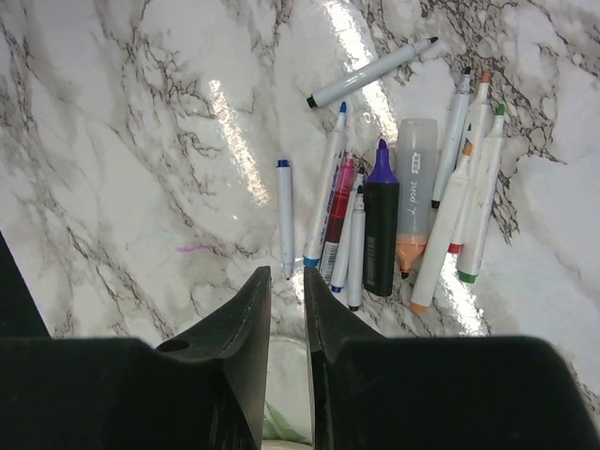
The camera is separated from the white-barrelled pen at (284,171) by 25.1 cm.
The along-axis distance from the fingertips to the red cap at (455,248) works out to 5.8 cm.
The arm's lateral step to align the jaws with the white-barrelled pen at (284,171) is 0.5 cm left.
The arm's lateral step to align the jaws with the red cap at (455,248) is 10.3 cm right.
